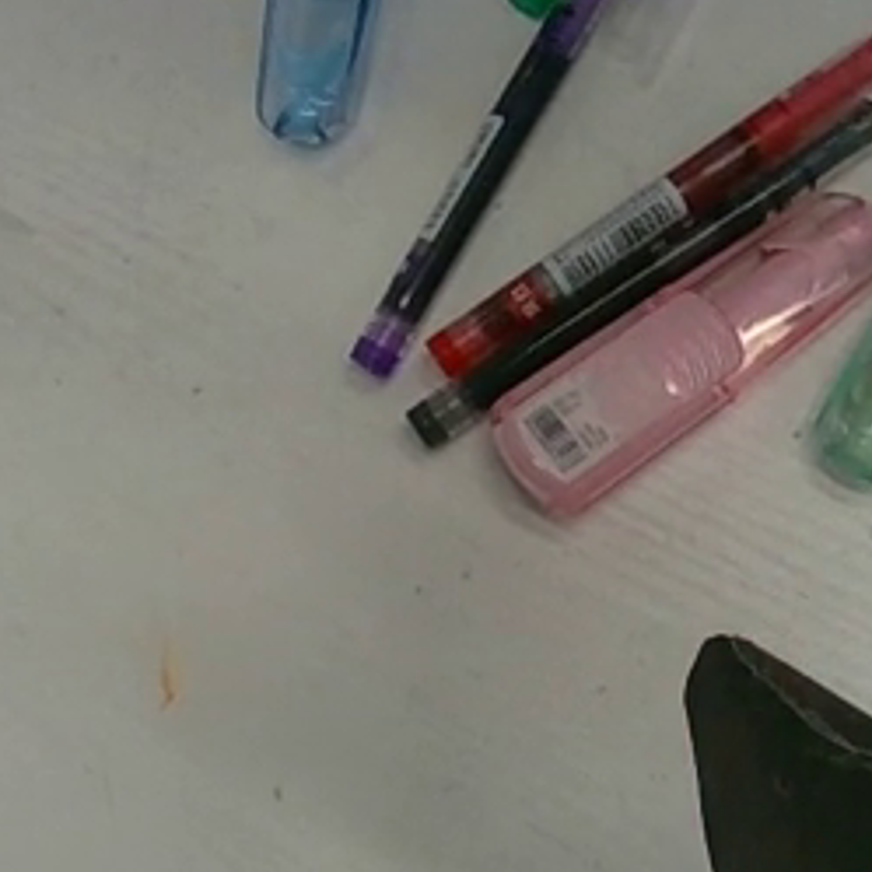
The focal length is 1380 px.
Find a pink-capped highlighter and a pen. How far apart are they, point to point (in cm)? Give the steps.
Pink-capped highlighter: pixel (667, 369), depth ≈ 26.1 cm
Pen: pixel (551, 57), depth ≈ 28.2 cm
Gap in the image plane ≈ 6.9 cm
Depth gap = 28.2 - 26.1 = 2.1 cm
Distance = sqrt(gap in the image plane^2 + depth gap^2) = sqrt(6.9^2 + 2.1^2) = 7.2 cm
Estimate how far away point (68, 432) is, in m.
0.30
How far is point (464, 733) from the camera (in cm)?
27.0
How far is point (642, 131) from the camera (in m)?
0.28
